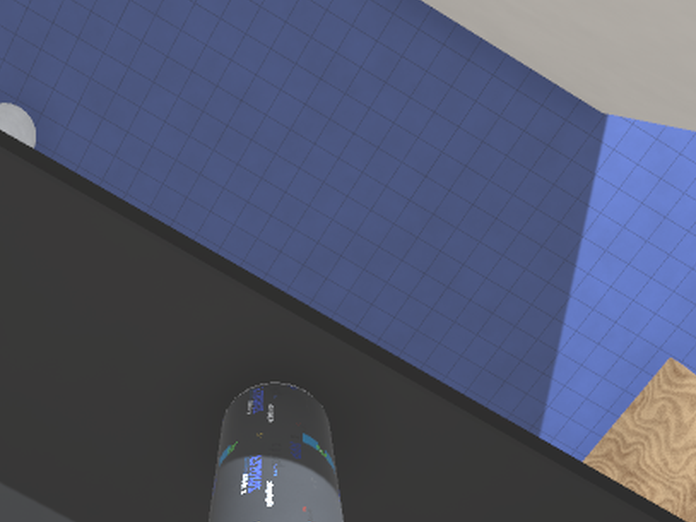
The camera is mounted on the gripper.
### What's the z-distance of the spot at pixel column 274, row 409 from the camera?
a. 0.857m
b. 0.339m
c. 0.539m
b

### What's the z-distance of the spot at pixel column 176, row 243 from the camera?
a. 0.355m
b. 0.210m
a

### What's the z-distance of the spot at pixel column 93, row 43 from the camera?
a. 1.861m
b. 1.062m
b

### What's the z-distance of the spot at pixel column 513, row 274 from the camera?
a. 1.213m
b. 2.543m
a

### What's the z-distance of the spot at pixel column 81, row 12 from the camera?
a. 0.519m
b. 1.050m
b

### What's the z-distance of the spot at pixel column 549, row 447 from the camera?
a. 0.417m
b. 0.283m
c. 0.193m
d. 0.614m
a

